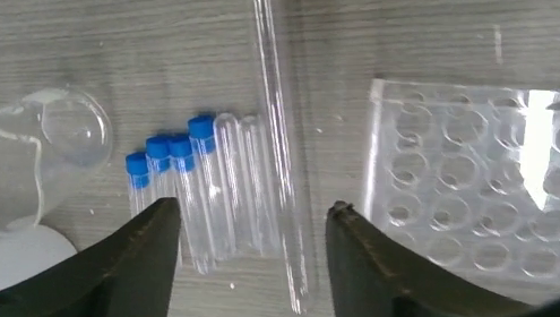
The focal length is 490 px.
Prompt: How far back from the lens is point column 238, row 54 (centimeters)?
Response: 23.1

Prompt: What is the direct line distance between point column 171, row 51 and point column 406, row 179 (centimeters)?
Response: 13.0

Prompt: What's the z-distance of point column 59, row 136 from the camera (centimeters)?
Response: 27.1

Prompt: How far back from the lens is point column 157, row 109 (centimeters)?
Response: 25.2

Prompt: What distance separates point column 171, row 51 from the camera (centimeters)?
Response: 23.7

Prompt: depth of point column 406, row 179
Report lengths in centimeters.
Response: 23.6

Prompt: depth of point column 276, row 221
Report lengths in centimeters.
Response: 26.4

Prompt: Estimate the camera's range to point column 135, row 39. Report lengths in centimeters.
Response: 23.8

